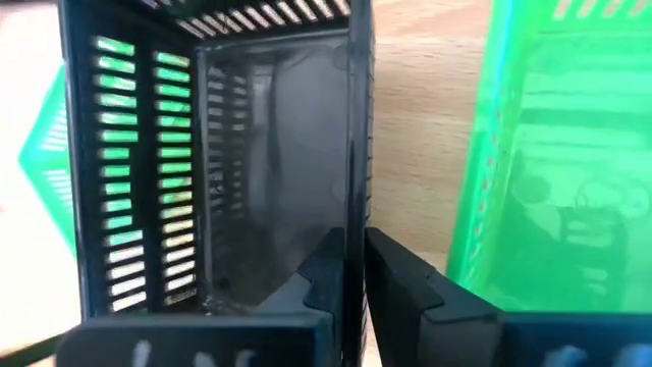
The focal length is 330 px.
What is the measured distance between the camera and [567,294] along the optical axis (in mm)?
127

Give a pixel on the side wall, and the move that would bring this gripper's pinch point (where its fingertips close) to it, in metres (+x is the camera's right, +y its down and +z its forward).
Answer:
(359, 153), offset (-0.002, -0.026, -0.026)

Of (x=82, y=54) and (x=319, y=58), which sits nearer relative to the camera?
(x=82, y=54)

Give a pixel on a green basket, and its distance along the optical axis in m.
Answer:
(550, 153), 0.127 m

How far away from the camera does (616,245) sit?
12.0cm

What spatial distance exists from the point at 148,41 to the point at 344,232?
11.1 cm

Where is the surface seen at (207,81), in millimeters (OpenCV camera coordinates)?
(-56, -48, 154)

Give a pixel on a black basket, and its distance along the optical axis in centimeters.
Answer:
(256, 153), 15.4 centimeters

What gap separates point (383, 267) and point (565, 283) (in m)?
0.095

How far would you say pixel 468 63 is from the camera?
0.448 ft

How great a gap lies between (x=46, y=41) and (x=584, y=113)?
46.2 cm

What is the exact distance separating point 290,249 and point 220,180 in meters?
0.047

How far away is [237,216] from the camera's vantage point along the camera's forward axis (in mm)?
159

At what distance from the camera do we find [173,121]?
144 mm

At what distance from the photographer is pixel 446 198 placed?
0.142m

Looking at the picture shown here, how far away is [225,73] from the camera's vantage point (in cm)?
15.2

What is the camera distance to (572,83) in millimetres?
123

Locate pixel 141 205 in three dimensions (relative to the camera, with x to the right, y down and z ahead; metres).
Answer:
(-0.074, 0.009, 0.131)

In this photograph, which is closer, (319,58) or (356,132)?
(356,132)
